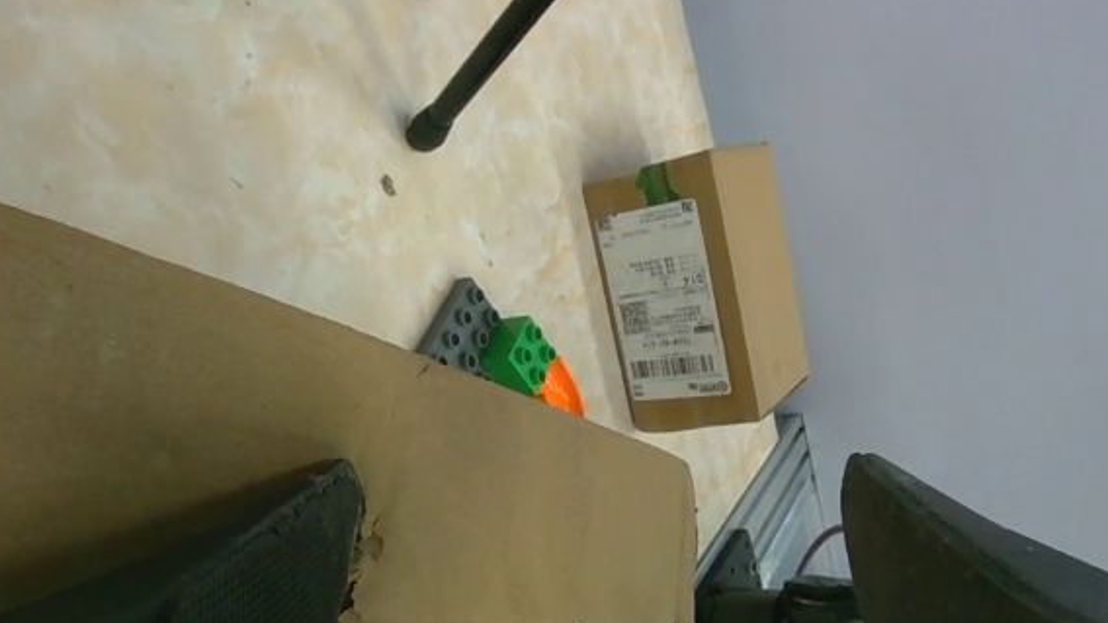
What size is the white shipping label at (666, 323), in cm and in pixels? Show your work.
Real span ≈ 12.8 cm
Opposite edges: (644, 209), (680, 397)
Span in the image = √((680 - 644)² + (397 - 209)²) = 191 px
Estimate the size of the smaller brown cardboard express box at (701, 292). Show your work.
Real span ≈ 17.6 cm
Opposite edges: (675, 158), (728, 423)
Span in the image = √((728 - 675)² + (423 - 158)²) = 270 px
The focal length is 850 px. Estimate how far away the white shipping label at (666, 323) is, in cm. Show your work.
Depth = focal length × real span / span in the image = 850 × 12.8 / 191 = 57.0 cm
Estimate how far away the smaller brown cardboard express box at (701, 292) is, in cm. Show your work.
Depth = focal length × real span / span in the image = 850 × 17.6 / 270 = 55.4 cm
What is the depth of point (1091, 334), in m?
0.741
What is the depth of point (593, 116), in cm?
59.5
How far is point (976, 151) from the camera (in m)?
0.729
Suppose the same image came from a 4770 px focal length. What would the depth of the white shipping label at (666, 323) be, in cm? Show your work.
Depth = focal length × real span / span in the image = 4770 × 12.8 / 191 = 319.7 cm
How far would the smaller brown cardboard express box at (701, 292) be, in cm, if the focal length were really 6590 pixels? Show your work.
Depth = focal length × real span / span in the image = 6590 × 17.6 / 270 = 429.6 cm
